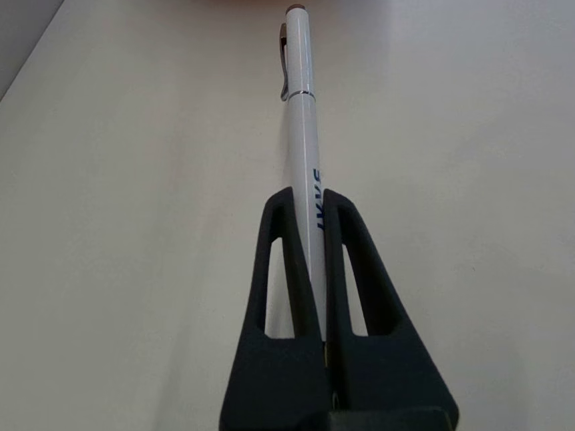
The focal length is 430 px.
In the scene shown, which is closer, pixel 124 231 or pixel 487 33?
pixel 124 231

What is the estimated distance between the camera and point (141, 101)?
19.8cm

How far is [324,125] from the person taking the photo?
0.618 ft

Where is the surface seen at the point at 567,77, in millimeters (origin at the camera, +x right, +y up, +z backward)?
(130, 64, -202)

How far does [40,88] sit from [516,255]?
0.220m

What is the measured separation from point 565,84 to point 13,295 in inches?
9.73

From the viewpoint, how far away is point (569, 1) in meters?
0.231

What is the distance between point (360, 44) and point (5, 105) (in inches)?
6.78

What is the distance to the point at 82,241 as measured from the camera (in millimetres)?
161

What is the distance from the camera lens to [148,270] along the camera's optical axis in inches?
6.09

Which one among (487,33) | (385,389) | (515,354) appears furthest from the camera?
(487,33)

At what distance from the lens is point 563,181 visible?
172 millimetres

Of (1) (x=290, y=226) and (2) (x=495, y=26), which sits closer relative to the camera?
(1) (x=290, y=226)

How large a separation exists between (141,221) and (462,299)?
0.396ft

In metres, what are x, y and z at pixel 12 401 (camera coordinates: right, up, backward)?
(-0.087, -0.059, -0.132)

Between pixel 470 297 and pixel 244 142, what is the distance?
0.352 feet

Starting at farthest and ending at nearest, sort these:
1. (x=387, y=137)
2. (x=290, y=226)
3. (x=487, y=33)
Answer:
(x=487, y=33) > (x=387, y=137) > (x=290, y=226)

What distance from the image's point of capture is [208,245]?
0.160 metres

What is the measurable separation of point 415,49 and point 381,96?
0.123 feet

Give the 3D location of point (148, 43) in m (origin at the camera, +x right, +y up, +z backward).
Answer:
(-0.071, 0.088, -0.220)

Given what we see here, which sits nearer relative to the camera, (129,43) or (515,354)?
(515,354)

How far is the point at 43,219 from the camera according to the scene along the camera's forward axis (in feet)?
0.545

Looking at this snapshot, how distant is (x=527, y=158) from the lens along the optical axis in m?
0.178
